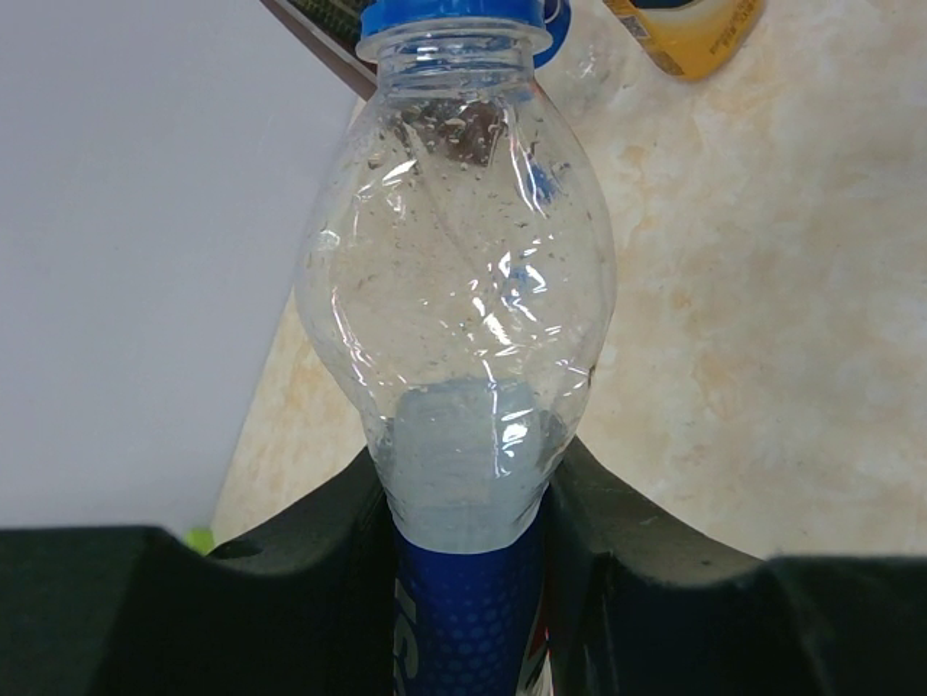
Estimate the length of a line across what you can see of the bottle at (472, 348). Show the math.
True span ≈ 4.4 cm
Endpoints: (316, 348), (600, 348)
Apparent span = 600 - 316 = 284 px
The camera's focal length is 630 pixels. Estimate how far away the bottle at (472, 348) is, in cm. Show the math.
Depth = focal length * true span / apparent span = 630 * 4.4 / 284 = 9.8 cm
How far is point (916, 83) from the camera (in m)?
0.30
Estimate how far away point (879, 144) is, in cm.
30.1
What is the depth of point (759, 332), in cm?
32.0
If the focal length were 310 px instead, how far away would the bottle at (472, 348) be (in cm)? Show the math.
Depth = focal length * true span / apparent span = 310 * 4.4 / 284 = 4.8 cm
